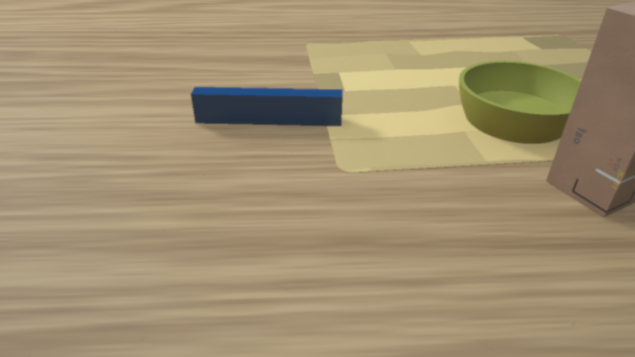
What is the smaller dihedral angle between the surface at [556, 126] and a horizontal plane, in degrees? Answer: 72
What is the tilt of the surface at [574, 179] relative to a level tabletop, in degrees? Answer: 90
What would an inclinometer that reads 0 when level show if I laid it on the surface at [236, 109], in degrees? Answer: 90
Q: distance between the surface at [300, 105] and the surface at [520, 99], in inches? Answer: 7.1
